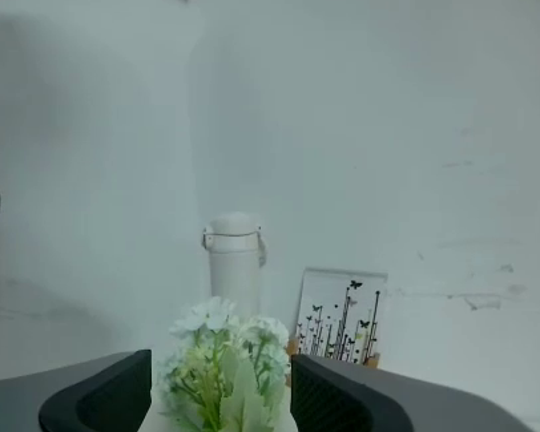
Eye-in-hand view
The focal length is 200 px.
Out of the printed card @ (338, 313) and pixel (124, 245), the one further from the camera is pixel (124, 245).
As the crow flies, the white jar @ (236, 261) to the printed card @ (338, 313) is 12.9 centimetres.
A straight line from pixel (282, 298) to pixel (124, 245) would be 23.4 centimetres long.
